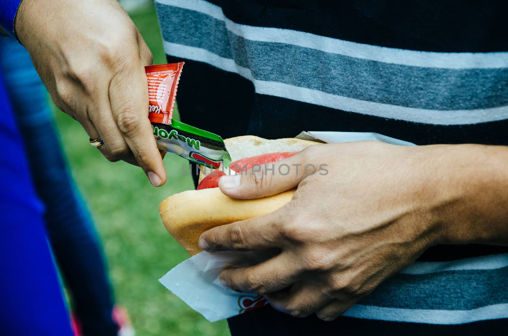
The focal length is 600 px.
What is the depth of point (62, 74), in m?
0.437
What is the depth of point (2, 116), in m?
0.605
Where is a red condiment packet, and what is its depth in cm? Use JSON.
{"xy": [162, 90], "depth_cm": 43.4}
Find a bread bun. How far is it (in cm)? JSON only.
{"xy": [220, 205], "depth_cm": 42.9}
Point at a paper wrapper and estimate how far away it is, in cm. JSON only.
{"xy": [210, 265], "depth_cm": 45.6}
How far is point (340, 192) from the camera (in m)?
0.380
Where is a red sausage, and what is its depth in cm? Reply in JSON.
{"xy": [243, 167], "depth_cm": 45.9}
